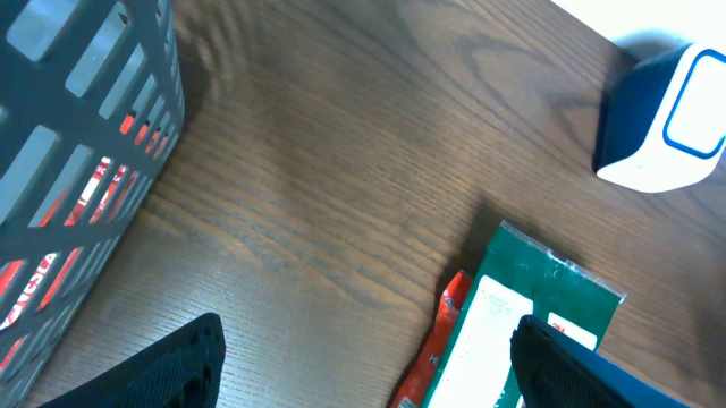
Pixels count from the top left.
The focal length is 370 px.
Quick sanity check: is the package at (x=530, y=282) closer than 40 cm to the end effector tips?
yes
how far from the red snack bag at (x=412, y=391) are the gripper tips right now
0.222 m in a straight line.
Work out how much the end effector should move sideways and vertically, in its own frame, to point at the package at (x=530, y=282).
To center the package at (x=530, y=282) on the tool axis, the gripper moves 0.131 m to the right and 0.112 m down.
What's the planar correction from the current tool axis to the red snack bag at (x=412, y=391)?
Shift 0.036 m to the right and 0.183 m down.
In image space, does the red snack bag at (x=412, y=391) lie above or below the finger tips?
In the picture, the red snack bag at (x=412, y=391) is below the finger tips.
